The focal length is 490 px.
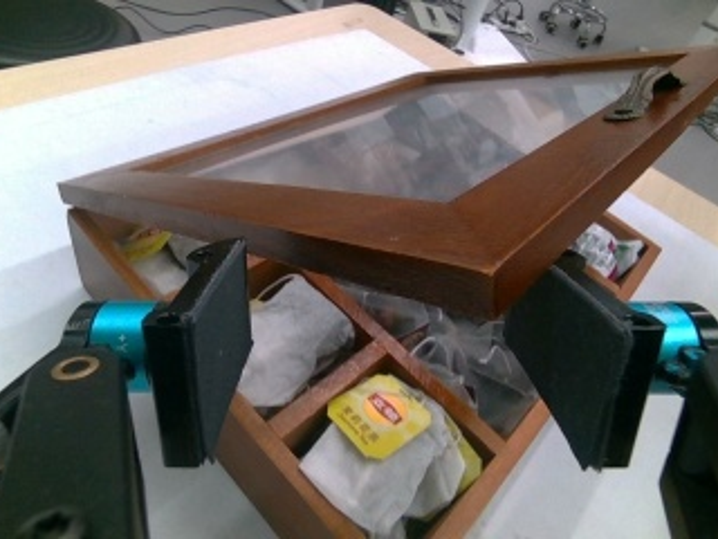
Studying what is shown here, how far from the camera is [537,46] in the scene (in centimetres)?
257.3

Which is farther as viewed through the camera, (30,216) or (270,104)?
(270,104)

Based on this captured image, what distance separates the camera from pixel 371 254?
78 mm

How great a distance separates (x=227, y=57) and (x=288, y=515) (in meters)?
0.380

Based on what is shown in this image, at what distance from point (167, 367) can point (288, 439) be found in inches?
4.01

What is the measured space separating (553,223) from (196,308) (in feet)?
0.189

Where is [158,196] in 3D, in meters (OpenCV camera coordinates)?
(-0.065, -0.023, 0.154)

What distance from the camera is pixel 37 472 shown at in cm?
4.8

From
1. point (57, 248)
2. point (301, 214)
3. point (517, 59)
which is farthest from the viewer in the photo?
point (517, 59)

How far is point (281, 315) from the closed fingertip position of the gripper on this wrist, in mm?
86

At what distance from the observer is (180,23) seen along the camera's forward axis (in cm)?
182.2

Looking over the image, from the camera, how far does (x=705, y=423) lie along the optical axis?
0.063 metres

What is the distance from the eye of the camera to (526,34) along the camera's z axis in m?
2.638

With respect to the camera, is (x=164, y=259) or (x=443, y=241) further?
(x=164, y=259)

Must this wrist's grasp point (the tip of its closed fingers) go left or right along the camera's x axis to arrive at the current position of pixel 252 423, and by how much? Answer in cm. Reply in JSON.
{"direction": "left", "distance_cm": 4.0}

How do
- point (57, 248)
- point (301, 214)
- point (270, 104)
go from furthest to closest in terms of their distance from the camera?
1. point (270, 104)
2. point (57, 248)
3. point (301, 214)

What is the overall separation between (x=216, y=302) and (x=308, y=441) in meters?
0.109

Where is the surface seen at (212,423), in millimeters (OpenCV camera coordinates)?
(-23, 24, 74)

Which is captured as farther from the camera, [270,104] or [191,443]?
[270,104]

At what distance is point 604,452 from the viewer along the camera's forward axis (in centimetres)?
7.5

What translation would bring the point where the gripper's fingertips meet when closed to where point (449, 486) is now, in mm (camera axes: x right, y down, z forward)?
(27, 67, 56)

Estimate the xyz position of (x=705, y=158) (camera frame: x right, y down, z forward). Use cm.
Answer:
(149.0, -47.9, 215.1)

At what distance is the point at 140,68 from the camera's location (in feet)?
1.338

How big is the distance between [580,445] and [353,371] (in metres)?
0.113

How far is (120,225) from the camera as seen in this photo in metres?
0.205

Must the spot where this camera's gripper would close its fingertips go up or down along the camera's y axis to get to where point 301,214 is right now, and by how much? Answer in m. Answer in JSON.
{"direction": "up", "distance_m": 0.018}

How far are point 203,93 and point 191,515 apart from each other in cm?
30.5
